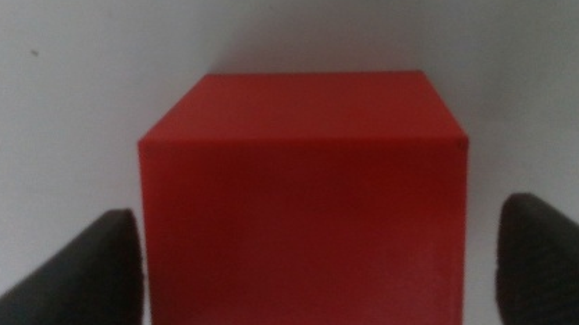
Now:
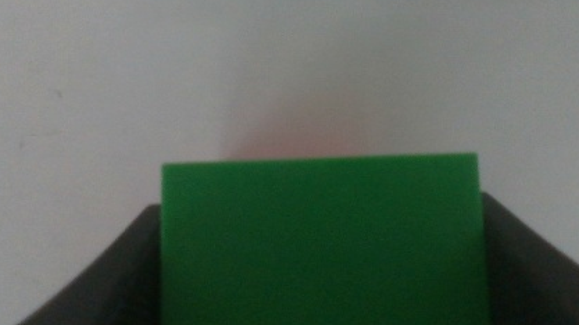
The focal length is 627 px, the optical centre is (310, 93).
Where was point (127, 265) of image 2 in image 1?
on the gripper
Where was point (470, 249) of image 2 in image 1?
on the gripper
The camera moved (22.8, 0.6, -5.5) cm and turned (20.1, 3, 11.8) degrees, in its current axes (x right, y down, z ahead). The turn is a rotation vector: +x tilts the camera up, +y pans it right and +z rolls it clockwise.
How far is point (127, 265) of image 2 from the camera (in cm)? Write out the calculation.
In image 1: it moves with the camera, so can't triangulate
Depth by eye ≈ 9.2 cm
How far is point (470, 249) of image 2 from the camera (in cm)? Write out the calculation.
In image 1: it moves with the camera, so can't triangulate
Depth by eye ≈ 10.6 cm
